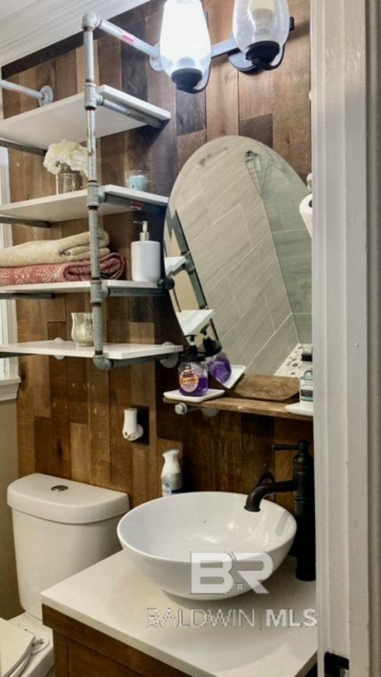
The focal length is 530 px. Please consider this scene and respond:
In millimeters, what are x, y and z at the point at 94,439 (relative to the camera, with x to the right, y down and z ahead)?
(-321, 341, 1798)

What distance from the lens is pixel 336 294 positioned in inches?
24.4

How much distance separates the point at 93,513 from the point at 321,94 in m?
1.34

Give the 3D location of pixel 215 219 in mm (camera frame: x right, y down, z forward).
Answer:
(70, -328, 1476)

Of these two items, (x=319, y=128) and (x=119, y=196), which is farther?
(x=119, y=196)

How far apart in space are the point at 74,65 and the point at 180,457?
131cm

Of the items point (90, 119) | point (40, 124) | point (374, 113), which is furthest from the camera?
point (40, 124)

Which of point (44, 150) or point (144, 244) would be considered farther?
point (44, 150)

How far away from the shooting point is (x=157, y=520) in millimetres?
1355

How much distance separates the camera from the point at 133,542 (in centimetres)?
124

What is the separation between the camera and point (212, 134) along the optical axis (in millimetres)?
1456

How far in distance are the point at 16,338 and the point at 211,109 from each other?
3.62 feet

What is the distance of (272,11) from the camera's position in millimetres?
1203

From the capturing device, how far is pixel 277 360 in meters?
1.38

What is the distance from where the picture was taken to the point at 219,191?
4.80ft

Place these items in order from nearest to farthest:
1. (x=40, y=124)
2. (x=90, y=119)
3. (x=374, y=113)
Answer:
(x=374, y=113) < (x=90, y=119) < (x=40, y=124)

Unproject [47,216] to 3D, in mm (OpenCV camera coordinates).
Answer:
(-479, -409, 1797)

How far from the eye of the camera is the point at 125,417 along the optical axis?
5.44 feet

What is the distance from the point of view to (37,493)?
1719mm

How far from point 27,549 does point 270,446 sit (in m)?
0.87

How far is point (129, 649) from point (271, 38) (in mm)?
1358

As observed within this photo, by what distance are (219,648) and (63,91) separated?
1.69 m
